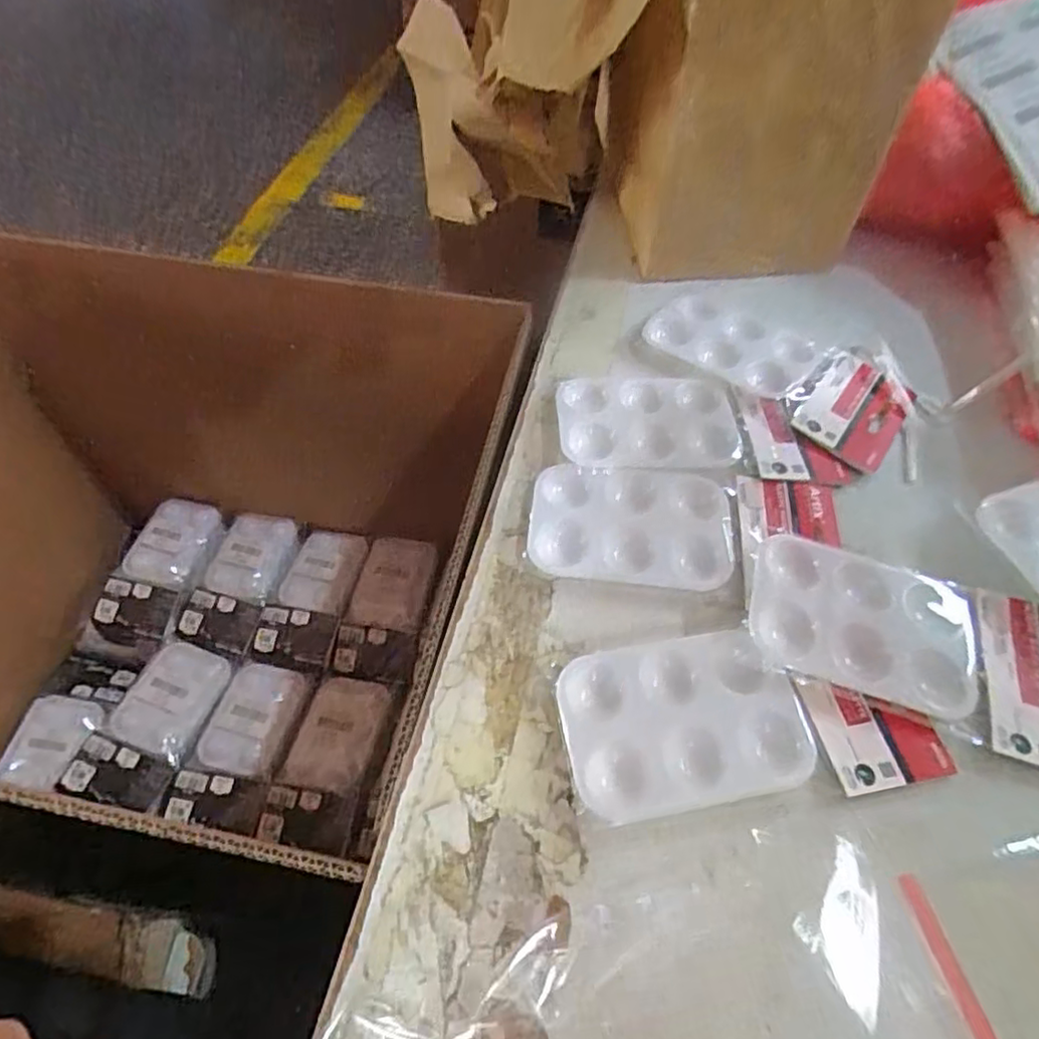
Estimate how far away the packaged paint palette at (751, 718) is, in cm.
33.7
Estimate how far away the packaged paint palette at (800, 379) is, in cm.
48.6
